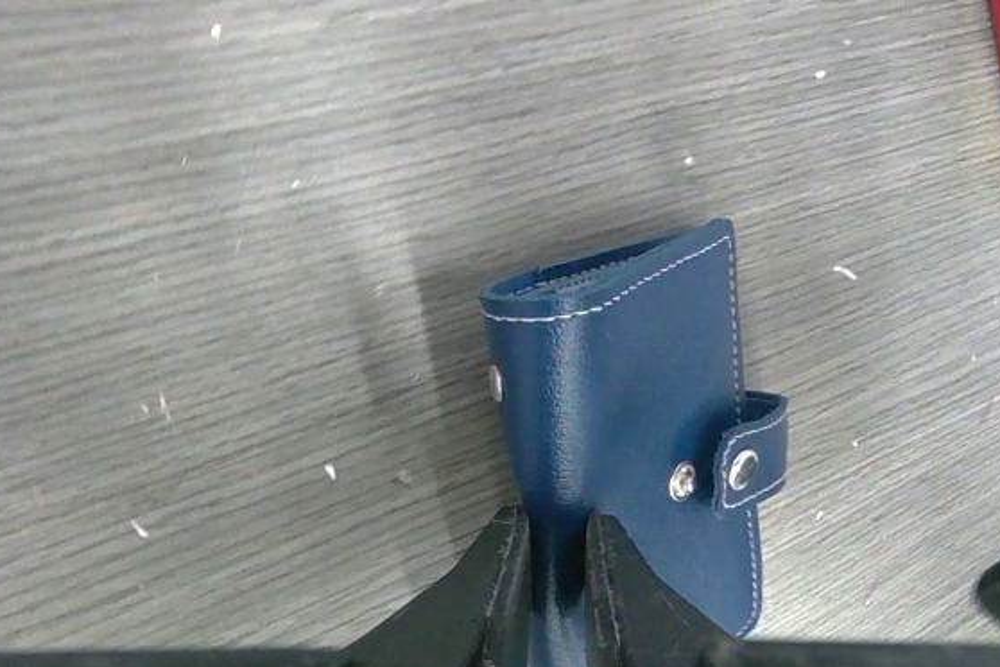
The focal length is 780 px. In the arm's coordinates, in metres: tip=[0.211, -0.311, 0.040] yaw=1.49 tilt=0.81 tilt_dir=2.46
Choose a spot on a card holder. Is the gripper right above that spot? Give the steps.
Card holder: pixel (642, 438)
Spot straight below the gripper: (550, 527)
Error right in the picture ≈ 0.018 m
Error up in the picture ≈ 0.016 m
Picture right, in the arm's axes = (cos(yaw), sin(yaw)) = (cos(1.49), sin(1.49)) = (0.081, 0.997)
Picture up, in the arm's axes = (-sin(yaw), cos(yaw)) = (-0.997, 0.081)
Move = error right × picture right + error up × picture up = 0.018 × (0.081, 0.997) + 0.016 × (-0.997, 0.081) = (-0.014, 0.019) m
Target = tip + move = (0.211, -0.311) + (-0.014, 0.019) = (0.197, -0.292) m
Length of the move = √((-0.014)² + 0.019²) = 0.024 m
Lined up (within 0.02 m)? 0.024 ≥ 0.02, so no
